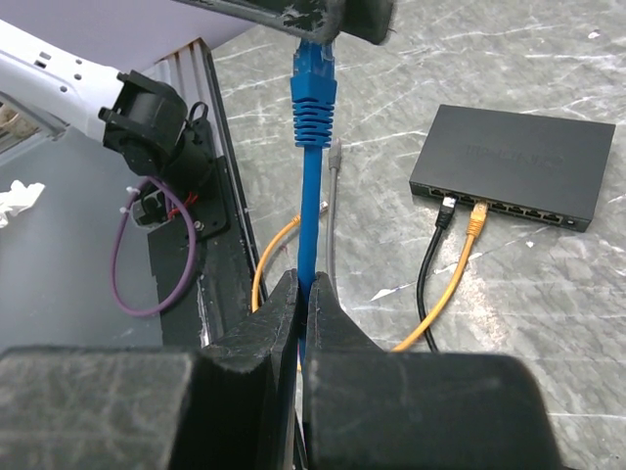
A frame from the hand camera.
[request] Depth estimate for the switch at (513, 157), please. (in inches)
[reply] Maybe 14.1 in.
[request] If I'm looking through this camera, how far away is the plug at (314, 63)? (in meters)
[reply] Maybe 0.117 m.
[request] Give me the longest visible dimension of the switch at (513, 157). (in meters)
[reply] 0.157 m.
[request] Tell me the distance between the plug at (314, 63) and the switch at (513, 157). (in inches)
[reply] About 11.9 in apart.
